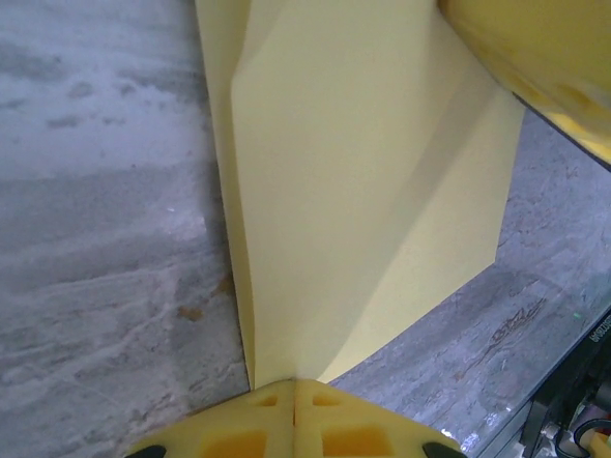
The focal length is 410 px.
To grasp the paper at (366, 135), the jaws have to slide right.
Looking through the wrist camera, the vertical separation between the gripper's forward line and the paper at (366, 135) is 58 mm up.
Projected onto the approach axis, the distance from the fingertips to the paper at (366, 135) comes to 10 mm.
